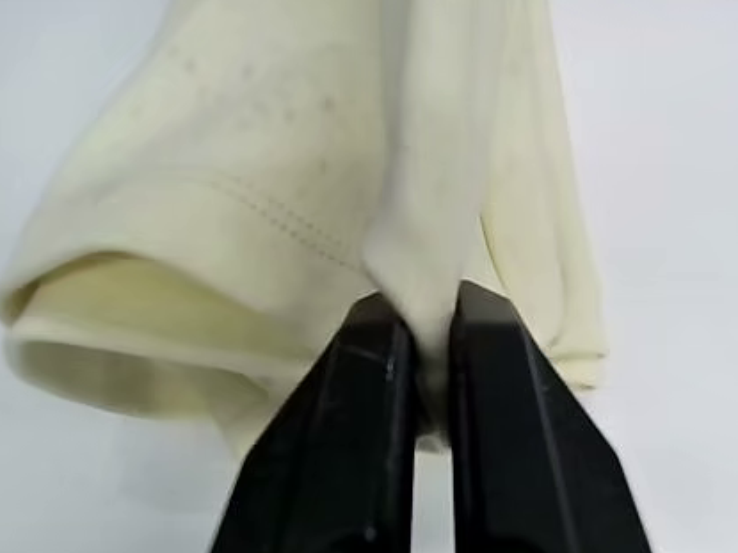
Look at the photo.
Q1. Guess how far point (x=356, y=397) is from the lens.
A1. 6.6 centimeters or so.

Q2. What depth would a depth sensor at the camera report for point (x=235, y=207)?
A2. Its depth is about 13.1 centimeters.

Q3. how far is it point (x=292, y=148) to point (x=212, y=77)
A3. 4.4 centimeters

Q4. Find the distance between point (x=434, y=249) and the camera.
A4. The depth is 8.2 centimeters.

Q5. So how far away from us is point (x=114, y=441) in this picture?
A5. The depth is 15.3 centimeters.

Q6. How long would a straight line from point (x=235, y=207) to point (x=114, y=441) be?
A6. 7.3 centimeters

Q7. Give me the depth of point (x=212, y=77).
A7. I'd estimate 17.0 centimeters.

